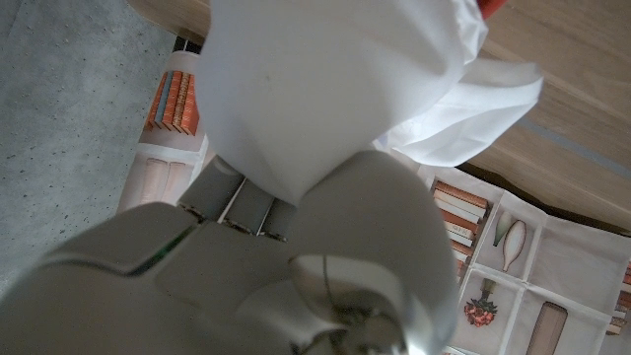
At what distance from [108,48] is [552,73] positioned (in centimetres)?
71.2

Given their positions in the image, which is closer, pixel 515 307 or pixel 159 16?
pixel 159 16

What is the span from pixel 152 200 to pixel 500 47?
55.3 cm

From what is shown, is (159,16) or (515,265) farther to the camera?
(515,265)

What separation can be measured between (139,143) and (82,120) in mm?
149

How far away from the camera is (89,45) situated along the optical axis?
0.41 meters

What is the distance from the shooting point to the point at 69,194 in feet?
1.55

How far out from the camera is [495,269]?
545 millimetres

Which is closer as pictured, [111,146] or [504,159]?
[504,159]

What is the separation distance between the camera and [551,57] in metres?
0.21

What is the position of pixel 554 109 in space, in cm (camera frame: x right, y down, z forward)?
(29.7, -8.2, 26.7)

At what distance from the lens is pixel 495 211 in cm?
51.7

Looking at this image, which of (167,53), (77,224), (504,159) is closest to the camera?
(504,159)

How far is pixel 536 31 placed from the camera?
0.19 meters

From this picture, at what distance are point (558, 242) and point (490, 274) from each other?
0.21 meters

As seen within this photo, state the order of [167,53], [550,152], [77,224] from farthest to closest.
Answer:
[167,53] > [77,224] > [550,152]

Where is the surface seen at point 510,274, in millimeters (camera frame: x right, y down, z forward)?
(504, 215, 554)

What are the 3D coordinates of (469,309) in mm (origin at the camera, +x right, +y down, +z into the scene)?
(392, 288, 539)

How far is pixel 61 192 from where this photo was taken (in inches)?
17.87

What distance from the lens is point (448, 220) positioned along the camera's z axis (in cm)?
52.4

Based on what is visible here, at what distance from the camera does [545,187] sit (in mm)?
489

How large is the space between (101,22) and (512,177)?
0.91 metres

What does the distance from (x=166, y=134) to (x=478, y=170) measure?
68.7cm
